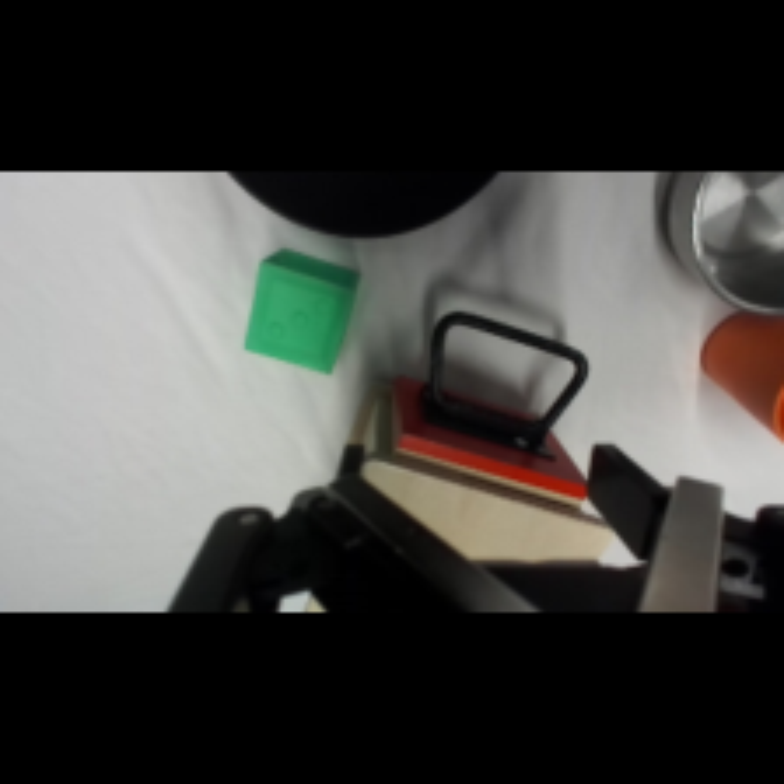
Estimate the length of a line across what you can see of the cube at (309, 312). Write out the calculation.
Physical span ~ 5.5 cm
Opposite edges: (258, 297), (348, 324)
Span in pixels = sqrt((348 - 258)**2 + (324 - 297)**2) = 94 px
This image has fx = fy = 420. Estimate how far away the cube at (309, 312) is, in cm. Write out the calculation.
Depth = focal length * physical span / span in pixels = 420 * 5.5 / 94 = 24.6 cm
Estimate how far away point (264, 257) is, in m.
0.286
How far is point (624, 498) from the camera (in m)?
0.127
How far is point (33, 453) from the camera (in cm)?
34.7
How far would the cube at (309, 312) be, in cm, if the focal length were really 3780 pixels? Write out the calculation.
Depth = focal length * physical span / span in pixels = 3780 * 5.5 / 94 = 221.2 cm
